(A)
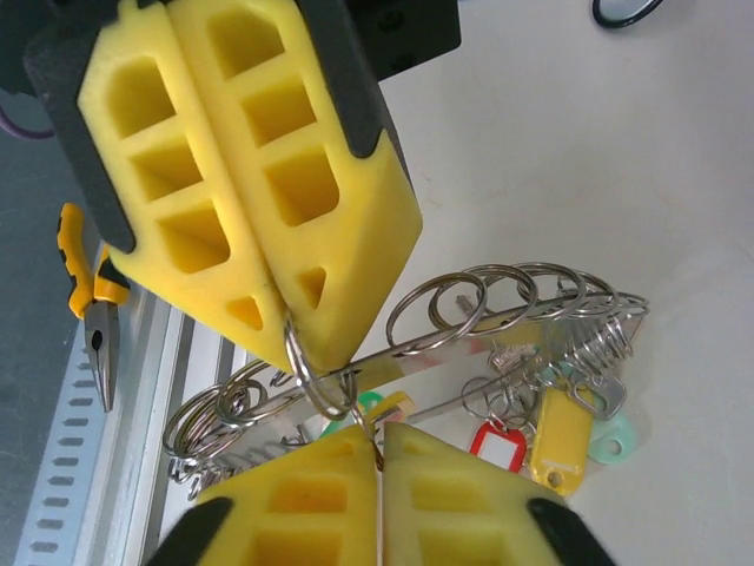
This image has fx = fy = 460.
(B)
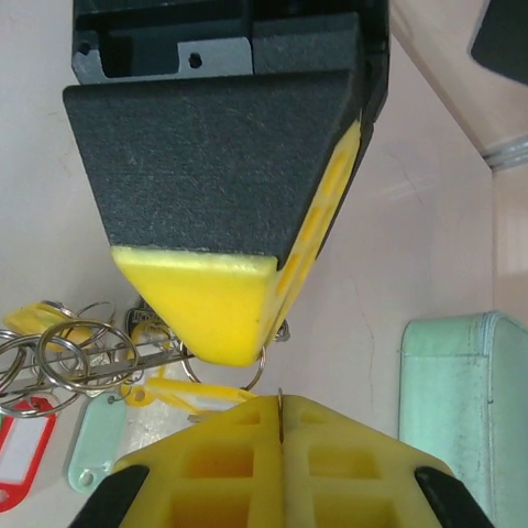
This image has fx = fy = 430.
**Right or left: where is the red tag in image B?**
left

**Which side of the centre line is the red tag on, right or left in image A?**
right

